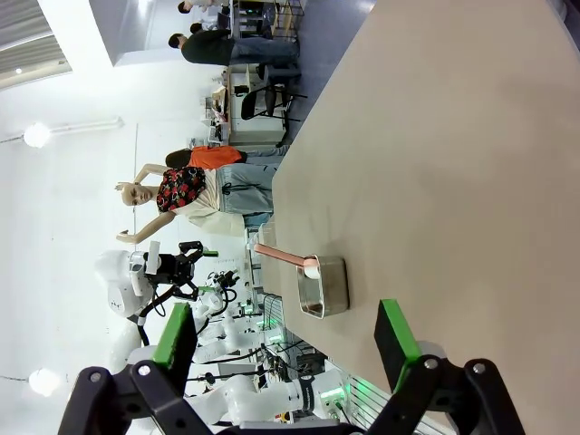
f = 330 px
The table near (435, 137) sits 0.346 metres from the camera.
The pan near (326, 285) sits 0.595 metres from the camera.
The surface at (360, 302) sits 0.565 metres from the camera.
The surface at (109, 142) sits 4.498 metres from the camera.
